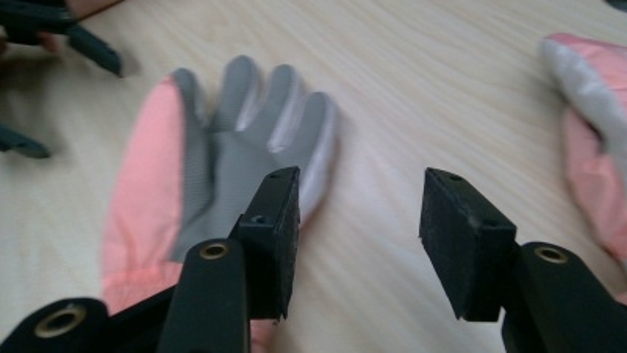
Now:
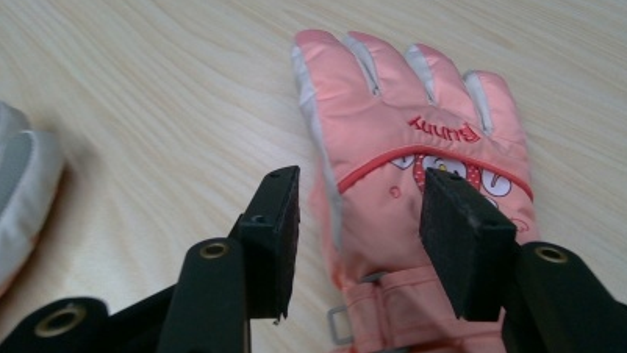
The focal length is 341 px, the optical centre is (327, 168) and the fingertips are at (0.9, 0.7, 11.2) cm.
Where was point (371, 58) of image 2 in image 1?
out of view
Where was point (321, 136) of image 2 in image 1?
[624, 118]
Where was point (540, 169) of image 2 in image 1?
out of view
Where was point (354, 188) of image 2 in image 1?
out of view
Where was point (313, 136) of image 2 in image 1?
[610, 117]
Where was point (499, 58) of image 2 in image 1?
out of view
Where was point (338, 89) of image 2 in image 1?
out of view
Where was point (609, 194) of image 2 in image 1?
out of view
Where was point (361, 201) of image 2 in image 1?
out of view
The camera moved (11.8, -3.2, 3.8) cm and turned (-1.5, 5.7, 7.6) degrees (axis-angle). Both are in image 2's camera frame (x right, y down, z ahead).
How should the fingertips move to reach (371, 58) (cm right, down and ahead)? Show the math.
In image 1: out of view, so can't triangulate
Estimated depth ≈ 15.3 cm
Right of the camera = (x − centre x) × depth ÷ focal length = (371 − 327) × 15.3 ÷ 341 = 2.0 cm
Down from the camera = (y − centre y) × depth ÷ focal length = (58 − 168) × 15.3 ÷ 341 = -4.9 cm
Offset = (right, down, depth) − fingertips = (2.0, -4.9, 15.3) − (0.9, 0.7, 11.2) = (1.1, -5.6, 4.1) cm
Is that point where the fingertips would close? no
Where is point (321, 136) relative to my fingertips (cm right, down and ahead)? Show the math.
In image 1: (624, 118)
Lens distortion: small
Without the rotation = (624, 118) rotated by (1.5, -5.7, -7.6) degrees = (562, 79)
Disparity in x = 562 − 321 = 241 px
Pixels from centre = 562 − 327 = 235 px
Depth = (focal length × move right − pixels from centre × move ahead) ÷ disparity = (341 × 11.8 − 235 × 3.8) ÷ 241 = (4023.8 − 893) ÷ 241 = 3130.8 ÷ 241 = 13.0 cm
Right of the camera = (x − centre x) × depth ÷ focal length = (321 − 327) × 13.0 ÷ 341 = -0.2 cm
Down from the camera = (y − centre y) × depth ÷ focal length = (136 − 168) × 13.0 ÷ 341 = -1.2 cm
Offset = (right, down, depth) − fingertips = (-0.2, -1.2, 13.0) − (0.9, 0.7, 11.2) = (-1.1, -1.9, 1.8) cm
Is that point where the fingertips would close? no
